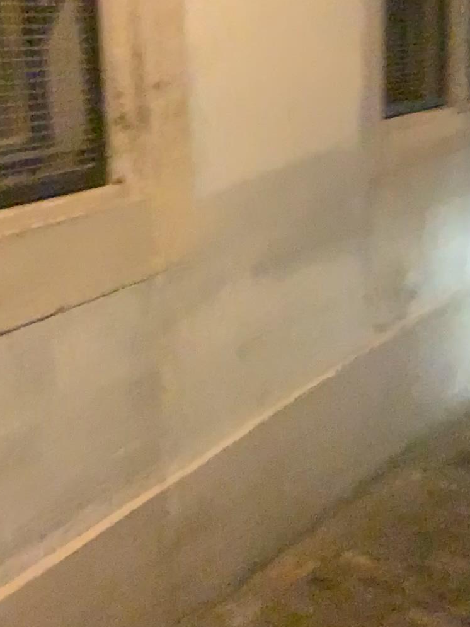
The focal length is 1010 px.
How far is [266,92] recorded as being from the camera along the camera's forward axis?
2387mm

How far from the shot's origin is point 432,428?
3.67m

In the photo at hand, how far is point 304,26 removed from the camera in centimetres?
253

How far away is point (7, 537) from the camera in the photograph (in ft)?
5.66

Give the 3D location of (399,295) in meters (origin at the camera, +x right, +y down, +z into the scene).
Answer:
(0.54, -0.06, 3.32)

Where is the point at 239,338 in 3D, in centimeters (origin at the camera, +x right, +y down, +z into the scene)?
(1, 6, 239)

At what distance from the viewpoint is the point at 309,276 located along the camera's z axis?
8.88ft

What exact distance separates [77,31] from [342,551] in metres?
1.51

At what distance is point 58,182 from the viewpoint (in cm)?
185

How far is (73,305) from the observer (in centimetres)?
181

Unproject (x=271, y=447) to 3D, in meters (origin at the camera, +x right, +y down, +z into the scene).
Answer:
(0.09, 0.34, 2.59)

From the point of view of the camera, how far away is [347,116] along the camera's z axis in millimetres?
2835

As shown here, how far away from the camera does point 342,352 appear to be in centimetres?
295
